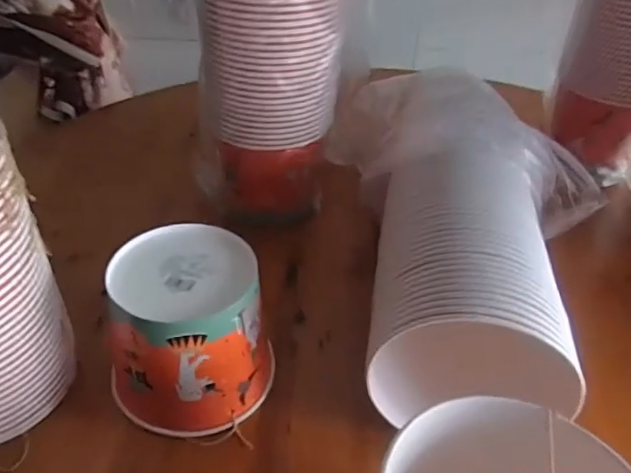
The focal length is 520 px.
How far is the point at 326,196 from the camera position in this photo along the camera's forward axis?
0.780 metres

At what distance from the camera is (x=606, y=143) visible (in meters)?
0.821

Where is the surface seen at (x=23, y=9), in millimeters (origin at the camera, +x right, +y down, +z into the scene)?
(-644, -501, 1100)

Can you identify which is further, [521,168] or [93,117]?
[93,117]

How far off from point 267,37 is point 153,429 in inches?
16.24

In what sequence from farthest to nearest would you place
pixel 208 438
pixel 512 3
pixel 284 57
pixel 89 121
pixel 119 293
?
pixel 512 3, pixel 89 121, pixel 284 57, pixel 208 438, pixel 119 293

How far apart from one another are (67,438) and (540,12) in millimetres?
1530

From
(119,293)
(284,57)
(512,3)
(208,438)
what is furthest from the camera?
(512,3)

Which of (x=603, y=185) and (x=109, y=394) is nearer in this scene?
(x=109, y=394)

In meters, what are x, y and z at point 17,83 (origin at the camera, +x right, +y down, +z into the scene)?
(-0.684, -0.351, 1.145)

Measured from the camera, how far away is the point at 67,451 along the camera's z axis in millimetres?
453

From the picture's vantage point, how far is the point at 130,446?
1.517 ft

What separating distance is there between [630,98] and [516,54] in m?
0.893

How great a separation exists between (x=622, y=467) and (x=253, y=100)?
47.3cm

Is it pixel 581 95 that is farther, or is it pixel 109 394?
pixel 581 95

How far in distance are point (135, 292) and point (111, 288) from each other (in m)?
0.020

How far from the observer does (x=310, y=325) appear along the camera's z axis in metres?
0.583

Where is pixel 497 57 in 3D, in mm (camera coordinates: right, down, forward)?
(553, -547, 1619)

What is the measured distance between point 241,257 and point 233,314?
0.204ft

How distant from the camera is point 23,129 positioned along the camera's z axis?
1180mm

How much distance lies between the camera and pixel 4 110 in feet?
3.675

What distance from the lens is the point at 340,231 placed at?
72.4 cm

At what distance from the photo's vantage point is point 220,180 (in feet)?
2.301
